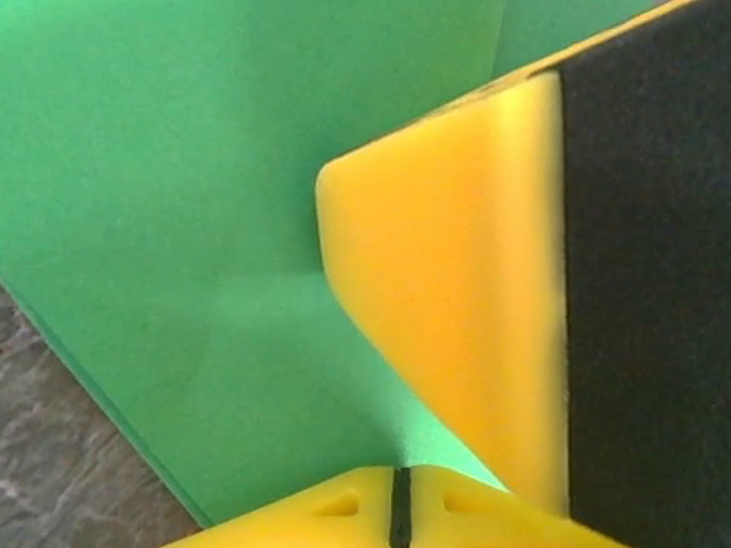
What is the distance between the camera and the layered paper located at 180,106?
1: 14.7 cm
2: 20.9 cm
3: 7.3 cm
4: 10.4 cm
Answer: 3: 7.3 cm
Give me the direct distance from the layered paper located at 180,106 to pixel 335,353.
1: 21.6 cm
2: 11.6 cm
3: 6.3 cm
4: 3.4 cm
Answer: 4: 3.4 cm
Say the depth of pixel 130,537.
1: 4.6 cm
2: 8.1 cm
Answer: 2: 8.1 cm
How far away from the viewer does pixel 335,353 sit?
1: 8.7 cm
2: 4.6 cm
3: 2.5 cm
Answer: 1: 8.7 cm
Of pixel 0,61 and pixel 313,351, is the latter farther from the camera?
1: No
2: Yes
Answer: 2: Yes
